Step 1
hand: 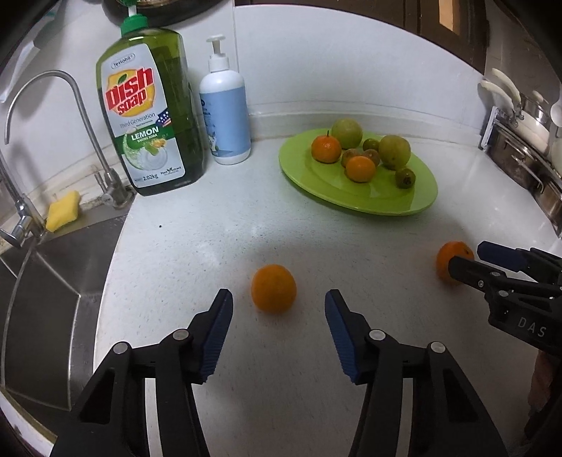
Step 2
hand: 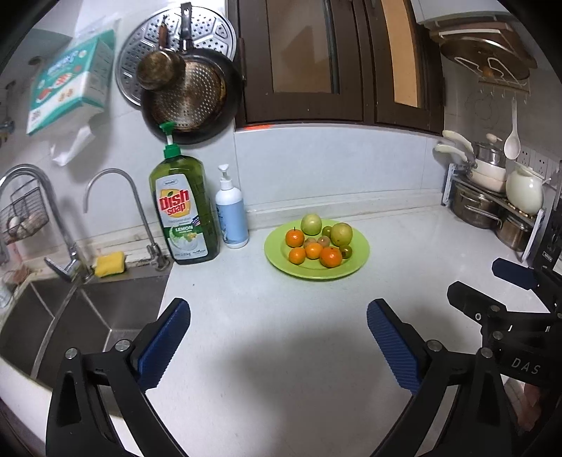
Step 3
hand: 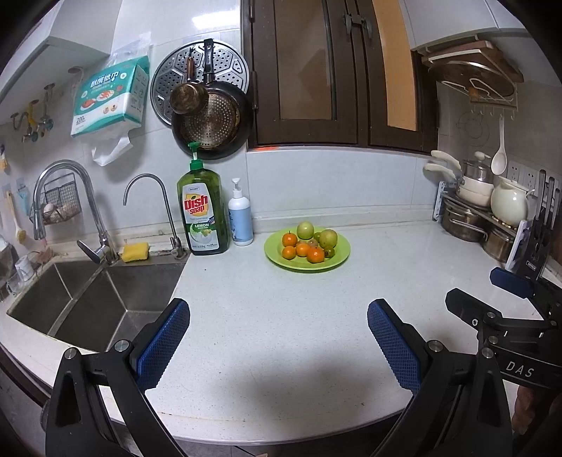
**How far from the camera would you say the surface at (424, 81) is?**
around 54 centimetres

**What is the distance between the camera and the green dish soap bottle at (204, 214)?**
around 51 centimetres

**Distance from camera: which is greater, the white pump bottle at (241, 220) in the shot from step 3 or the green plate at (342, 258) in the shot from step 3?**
the white pump bottle

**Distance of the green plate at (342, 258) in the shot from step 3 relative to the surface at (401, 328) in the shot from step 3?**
around 43 centimetres

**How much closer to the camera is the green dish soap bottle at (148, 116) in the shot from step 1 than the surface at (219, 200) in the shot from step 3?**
35 centimetres

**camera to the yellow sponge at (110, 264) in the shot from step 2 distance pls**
around 44 centimetres

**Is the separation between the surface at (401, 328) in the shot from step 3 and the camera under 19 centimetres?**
yes

